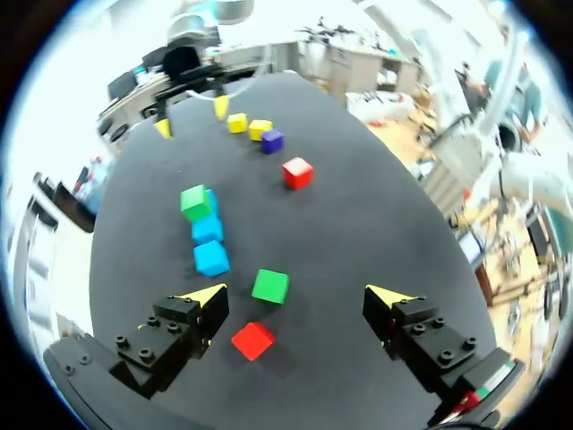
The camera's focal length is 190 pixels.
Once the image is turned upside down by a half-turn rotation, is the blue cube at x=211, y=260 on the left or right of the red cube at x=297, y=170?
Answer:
right
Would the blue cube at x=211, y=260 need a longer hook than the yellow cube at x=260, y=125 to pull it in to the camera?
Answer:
no
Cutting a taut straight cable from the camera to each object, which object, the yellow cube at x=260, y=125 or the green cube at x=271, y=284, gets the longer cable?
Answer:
the yellow cube
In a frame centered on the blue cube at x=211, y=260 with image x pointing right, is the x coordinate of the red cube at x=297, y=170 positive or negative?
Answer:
positive
